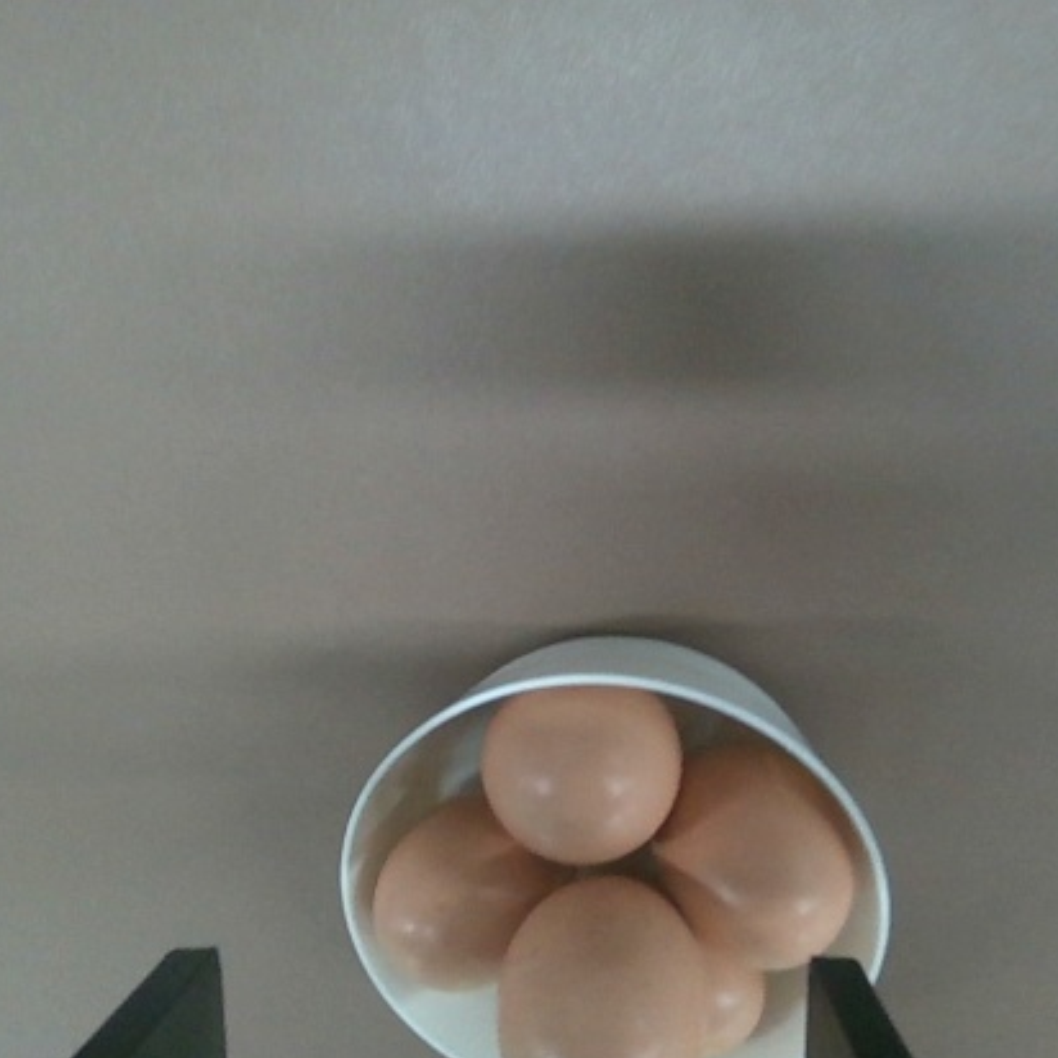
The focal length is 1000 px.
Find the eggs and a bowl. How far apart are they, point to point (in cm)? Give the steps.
Eggs: at (584, 769), depth ≈ 19.4 cm
Bowl: at (609, 653), depth ≈ 22.0 cm
Offset in the image plane ≈ 2.2 cm
Depth offset = 22.0 − 19.4 = 2.6 cm
Total distance = √(offset in the image plane² + depth offset²) = √(2.2² + 2.6²) = 3.4 cm
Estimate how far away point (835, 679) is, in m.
0.236
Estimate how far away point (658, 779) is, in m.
0.196
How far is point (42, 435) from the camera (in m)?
0.233
